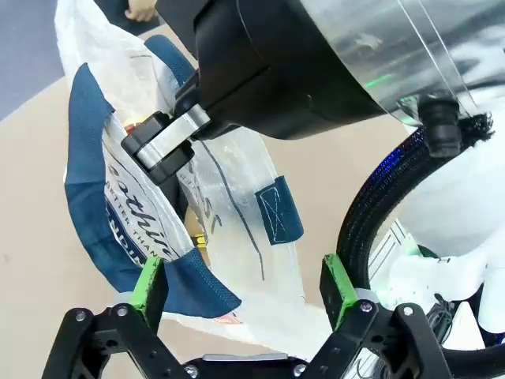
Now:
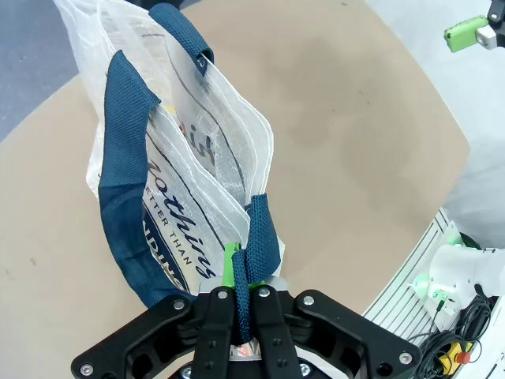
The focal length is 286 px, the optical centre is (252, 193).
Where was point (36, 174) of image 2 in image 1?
[17, 175]
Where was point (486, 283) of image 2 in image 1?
[444, 291]
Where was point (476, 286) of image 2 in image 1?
[436, 295]
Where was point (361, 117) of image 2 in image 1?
[322, 135]
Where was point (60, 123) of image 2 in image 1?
[42, 128]
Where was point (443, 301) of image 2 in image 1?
hidden
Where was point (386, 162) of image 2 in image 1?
[344, 176]
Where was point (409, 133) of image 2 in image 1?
[366, 150]
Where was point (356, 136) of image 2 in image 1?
[316, 152]
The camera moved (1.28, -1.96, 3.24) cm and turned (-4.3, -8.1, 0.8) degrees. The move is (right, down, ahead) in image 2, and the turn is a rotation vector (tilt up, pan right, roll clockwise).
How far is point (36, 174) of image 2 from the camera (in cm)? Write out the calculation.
Same point in image 1: (17, 175)
Lens distortion: too large to triangulate
Depth by eye ≈ 33.8 cm
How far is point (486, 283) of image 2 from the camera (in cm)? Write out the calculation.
Same point in image 1: (444, 291)
Lens distortion: too large to triangulate
Depth by eye ≈ 49.8 cm
